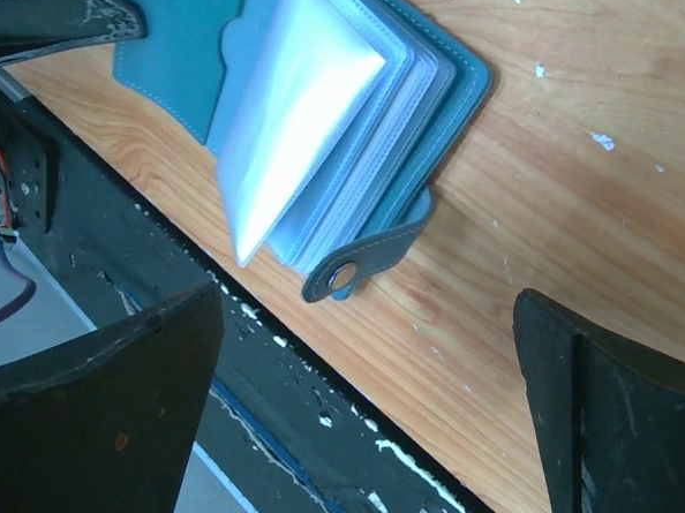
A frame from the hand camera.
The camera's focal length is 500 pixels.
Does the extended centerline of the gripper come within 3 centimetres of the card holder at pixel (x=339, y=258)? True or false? True
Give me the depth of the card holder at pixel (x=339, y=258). ~14.2 centimetres
